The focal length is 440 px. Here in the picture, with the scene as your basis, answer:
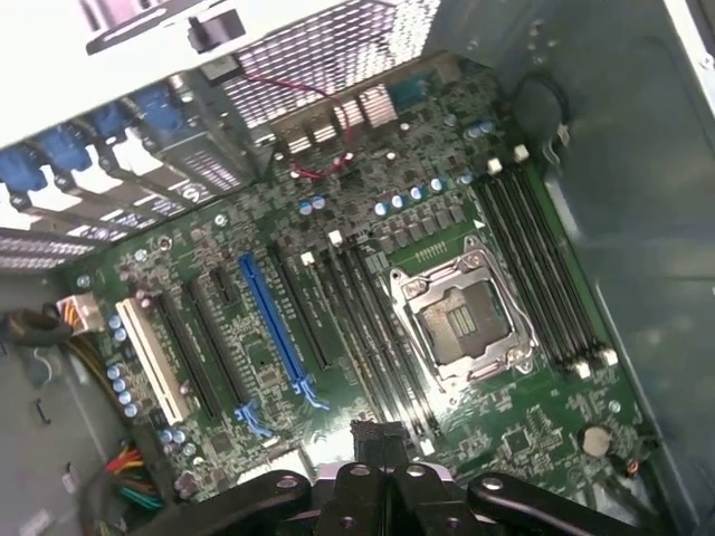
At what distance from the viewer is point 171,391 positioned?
28.4 cm

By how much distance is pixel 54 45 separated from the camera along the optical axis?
1.016ft

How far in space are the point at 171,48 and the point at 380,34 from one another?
109mm

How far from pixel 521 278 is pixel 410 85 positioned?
15.0 cm

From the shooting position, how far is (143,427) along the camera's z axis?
0.283m

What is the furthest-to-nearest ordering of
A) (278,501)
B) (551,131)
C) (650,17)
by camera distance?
(551,131), (650,17), (278,501)

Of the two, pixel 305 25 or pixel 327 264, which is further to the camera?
pixel 327 264

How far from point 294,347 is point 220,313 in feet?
0.181

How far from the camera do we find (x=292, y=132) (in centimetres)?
28.2

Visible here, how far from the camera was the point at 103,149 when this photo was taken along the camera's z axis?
7.33 inches

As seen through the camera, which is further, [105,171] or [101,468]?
[101,468]

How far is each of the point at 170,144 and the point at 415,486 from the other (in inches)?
6.55

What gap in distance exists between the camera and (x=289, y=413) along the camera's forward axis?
0.976 feet

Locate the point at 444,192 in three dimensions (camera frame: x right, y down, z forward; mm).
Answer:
(60, -55, 302)

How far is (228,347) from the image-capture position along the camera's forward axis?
0.297 meters

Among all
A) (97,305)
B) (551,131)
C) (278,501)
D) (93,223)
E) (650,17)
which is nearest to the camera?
(278,501)

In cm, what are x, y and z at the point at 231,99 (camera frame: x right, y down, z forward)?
(-6.2, -8.5, 21.6)

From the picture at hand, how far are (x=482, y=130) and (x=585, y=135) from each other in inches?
2.77

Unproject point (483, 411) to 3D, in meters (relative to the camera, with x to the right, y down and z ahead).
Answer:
(0.087, 0.095, 0.302)

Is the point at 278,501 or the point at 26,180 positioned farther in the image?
the point at 26,180

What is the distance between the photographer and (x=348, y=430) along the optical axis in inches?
11.74

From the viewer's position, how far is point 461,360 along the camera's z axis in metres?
0.297

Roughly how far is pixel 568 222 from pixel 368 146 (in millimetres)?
147
